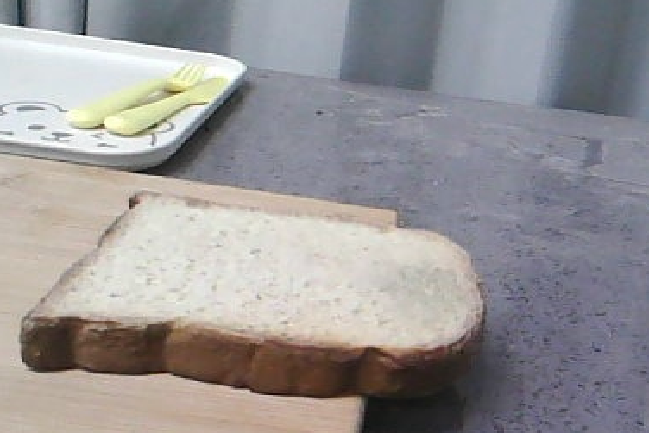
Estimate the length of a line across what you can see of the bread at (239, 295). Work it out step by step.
True span ≈ 13.6 cm
Opposite edges: (61, 278), (481, 320)
Span in the image = √((481 - 61)² + (320 - 278)²) = 422 px
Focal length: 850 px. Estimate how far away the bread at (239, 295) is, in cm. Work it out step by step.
Depth = focal length · true span / span in the image = 850 · 13.6 / 422 = 27.4 cm
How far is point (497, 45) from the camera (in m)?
0.738
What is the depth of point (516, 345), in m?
0.336
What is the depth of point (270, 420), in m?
0.246
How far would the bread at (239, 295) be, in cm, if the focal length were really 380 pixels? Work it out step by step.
Depth = focal length · true span / span in the image = 380 · 13.6 / 422 = 12.2 cm
